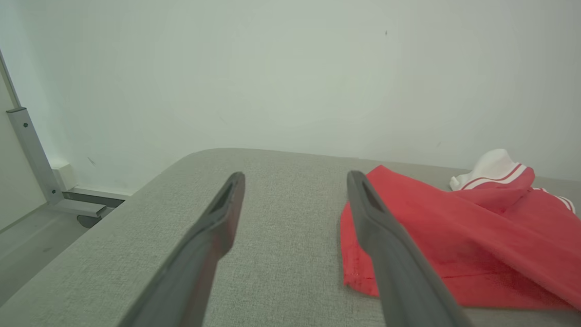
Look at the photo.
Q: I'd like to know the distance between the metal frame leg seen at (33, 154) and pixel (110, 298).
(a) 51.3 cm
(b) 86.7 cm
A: b
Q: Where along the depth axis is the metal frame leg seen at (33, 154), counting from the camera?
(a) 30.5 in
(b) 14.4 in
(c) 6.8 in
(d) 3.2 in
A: a
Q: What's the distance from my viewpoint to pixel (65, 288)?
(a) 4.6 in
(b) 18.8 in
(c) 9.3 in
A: c
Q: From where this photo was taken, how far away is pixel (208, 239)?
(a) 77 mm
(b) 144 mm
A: a
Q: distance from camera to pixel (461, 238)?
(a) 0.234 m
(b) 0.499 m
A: a
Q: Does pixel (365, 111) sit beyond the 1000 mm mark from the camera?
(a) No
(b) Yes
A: a
